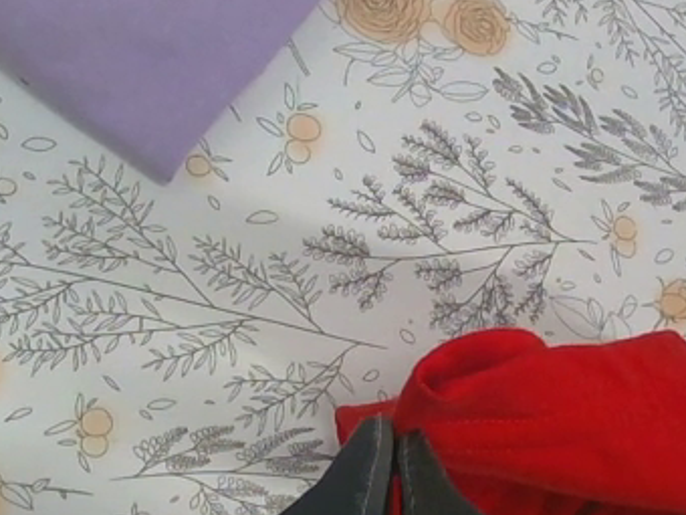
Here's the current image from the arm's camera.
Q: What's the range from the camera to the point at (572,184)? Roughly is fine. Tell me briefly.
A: The camera is 33 cm from the point at (572,184).
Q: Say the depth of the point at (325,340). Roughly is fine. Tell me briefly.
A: 29 cm or so.
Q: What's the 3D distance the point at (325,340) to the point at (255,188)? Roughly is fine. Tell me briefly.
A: Best guess: 6 cm.
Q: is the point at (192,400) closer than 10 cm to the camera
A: no
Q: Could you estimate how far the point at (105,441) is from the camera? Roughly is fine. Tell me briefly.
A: I'd estimate 27 cm.
